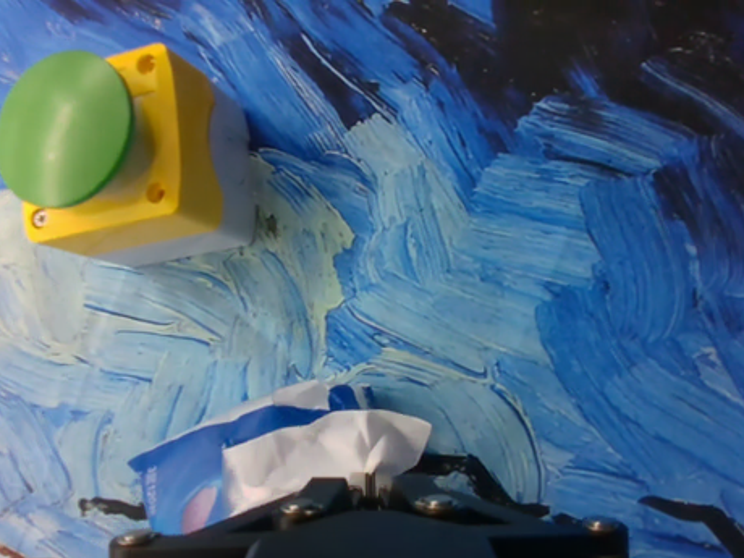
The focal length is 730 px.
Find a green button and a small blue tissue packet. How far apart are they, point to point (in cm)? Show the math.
Green button: pixel (65, 115), depth ≈ 26.3 cm
Small blue tissue packet: pixel (300, 435), depth ≈ 24.5 cm
Difference in the image plane ≈ 14.0 cm
Depth difference = 26.3 - 24.5 = 1.8 cm
Straight-line distance = sqrt(difference in the image plane^2 + depth difference^2) = sqrt(14.0^2 + 1.8^2) = 14.1 cm
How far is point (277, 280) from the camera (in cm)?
32.4
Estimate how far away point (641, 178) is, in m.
0.285
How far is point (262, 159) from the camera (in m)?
0.336
